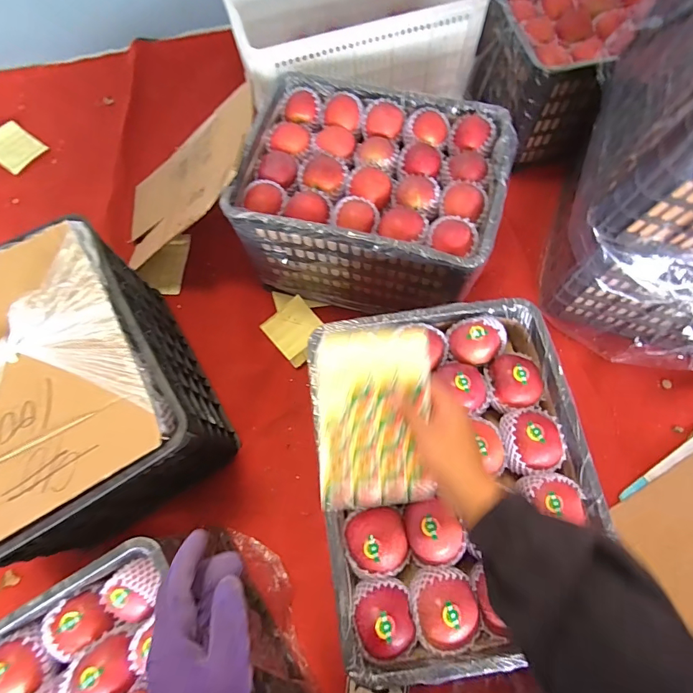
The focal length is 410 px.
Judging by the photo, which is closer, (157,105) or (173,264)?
(173,264)

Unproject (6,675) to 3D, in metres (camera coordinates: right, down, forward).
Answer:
(-0.432, 0.419, 0.546)

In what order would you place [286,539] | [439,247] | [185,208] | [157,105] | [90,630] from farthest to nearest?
[157,105] → [185,208] → [286,539] → [439,247] → [90,630]

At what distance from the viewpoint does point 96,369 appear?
658 millimetres

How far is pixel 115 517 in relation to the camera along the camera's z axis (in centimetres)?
75.4

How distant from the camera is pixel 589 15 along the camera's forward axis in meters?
0.947

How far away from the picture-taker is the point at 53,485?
23.75 inches

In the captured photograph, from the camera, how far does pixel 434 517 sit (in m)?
0.573

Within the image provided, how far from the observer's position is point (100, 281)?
71.0cm

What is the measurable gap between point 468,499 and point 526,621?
0.095 m

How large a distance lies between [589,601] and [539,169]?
1138 millimetres

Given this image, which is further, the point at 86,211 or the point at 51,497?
the point at 86,211

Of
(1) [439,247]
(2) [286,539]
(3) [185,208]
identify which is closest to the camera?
(1) [439,247]

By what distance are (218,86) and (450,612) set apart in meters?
1.676

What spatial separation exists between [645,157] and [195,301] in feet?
3.090

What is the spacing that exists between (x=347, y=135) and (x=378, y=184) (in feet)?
0.508

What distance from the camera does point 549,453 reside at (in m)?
0.607

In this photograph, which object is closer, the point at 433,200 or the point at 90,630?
the point at 90,630

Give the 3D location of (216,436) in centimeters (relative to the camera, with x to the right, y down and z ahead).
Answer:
(-24.2, 16.7, 78.1)

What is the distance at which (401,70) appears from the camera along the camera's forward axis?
1026mm

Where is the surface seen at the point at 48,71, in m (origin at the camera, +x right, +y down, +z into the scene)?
(-0.931, -0.861, 1.305)

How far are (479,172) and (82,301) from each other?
2.480 ft

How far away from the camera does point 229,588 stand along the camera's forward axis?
0.327 m
